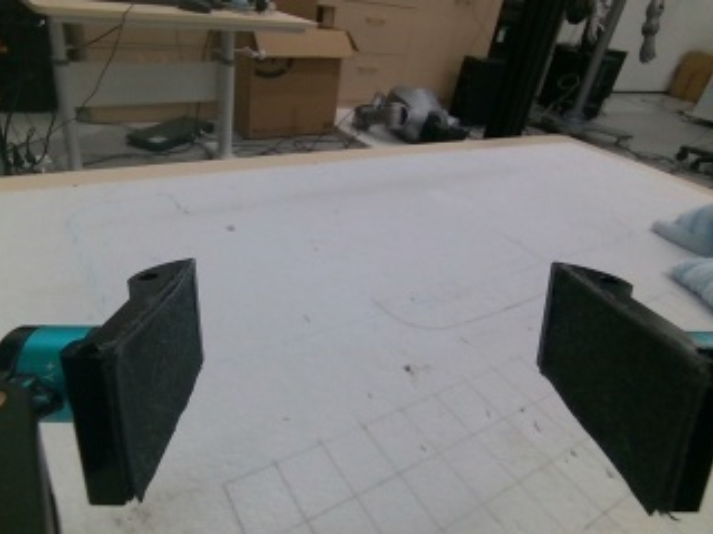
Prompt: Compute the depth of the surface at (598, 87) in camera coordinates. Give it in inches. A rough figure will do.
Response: About 143 inches.

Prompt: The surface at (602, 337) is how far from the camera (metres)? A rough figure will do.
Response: About 0.09 metres.

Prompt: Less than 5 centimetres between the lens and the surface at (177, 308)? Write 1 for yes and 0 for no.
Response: 0

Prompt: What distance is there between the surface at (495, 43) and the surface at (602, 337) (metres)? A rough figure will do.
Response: About 3.52 metres.

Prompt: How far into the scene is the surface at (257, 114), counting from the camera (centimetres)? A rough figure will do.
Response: About 227 centimetres.

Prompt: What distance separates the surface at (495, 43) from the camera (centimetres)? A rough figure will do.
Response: About 317 centimetres.

